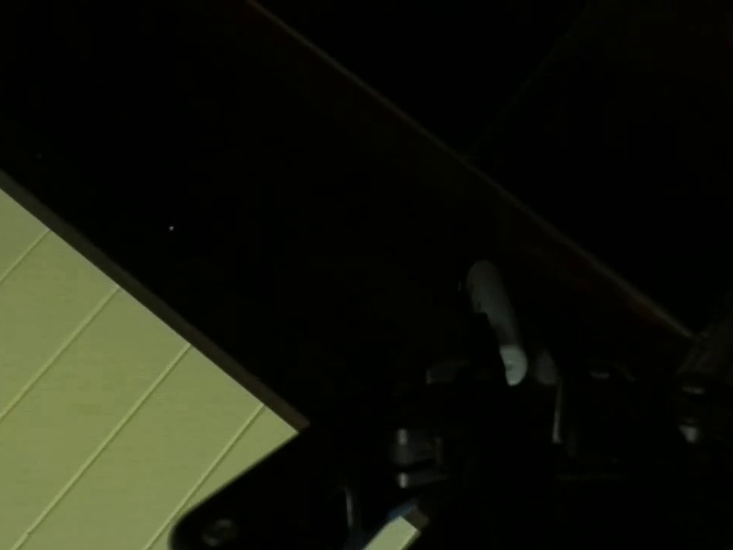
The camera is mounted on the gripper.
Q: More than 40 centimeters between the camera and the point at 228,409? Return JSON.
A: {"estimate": true}
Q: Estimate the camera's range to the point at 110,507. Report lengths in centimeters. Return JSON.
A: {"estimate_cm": 47.0}
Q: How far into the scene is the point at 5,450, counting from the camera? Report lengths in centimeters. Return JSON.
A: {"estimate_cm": 48.3}
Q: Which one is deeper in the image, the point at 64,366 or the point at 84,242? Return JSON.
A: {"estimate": "point at 64,366"}
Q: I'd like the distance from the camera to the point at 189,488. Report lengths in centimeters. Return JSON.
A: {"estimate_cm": 47.2}
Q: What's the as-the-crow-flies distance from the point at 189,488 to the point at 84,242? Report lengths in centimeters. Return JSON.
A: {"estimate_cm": 32.6}
